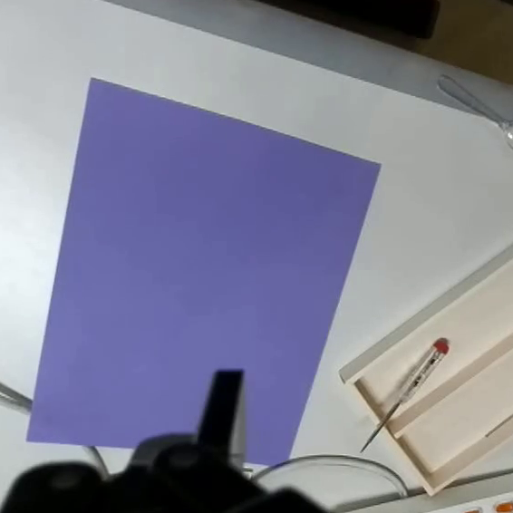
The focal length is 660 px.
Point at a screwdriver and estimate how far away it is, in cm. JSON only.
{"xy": [438, 351], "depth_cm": 69.2}
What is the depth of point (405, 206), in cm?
63.1
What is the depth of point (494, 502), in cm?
75.1
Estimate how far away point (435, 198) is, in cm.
63.4
